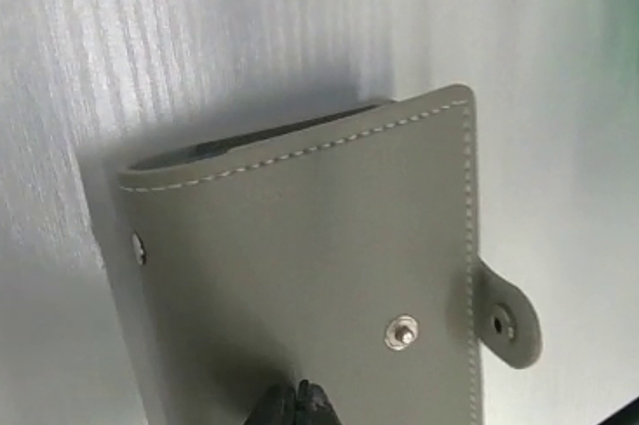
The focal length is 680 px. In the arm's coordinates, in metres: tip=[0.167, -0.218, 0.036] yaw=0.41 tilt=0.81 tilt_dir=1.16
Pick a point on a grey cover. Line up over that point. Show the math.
Grey cover: pixel (291, 239)
Spot straight below the gripper: (237, 366)
Error right in the picture ≈ 0.001 m
Error up in the picture ≈ 0.035 m
Picture right, in the arm's axes = (cos(yaw), sin(yaw)) = (cos(0.41), sin(0.41)) = (0.917, 0.399)
Picture up, in the arm's axes = (-sin(yaw), cos(yaw)) = (-0.399, 0.917)
Move = error right × picture right + error up × picture up = 0.001 × (0.917, 0.399) + 0.035 × (-0.399, 0.917) = (-0.013, 0.032) m
Target = tip + move = (0.167, -0.218) + (-0.013, 0.032) = (0.154, -0.186) m
Distance to move = √((-0.013)² + 0.032²) = 0.035 m
Lined up before moving (within 0.02 m)? 0.035 ≥ 0.02, so no
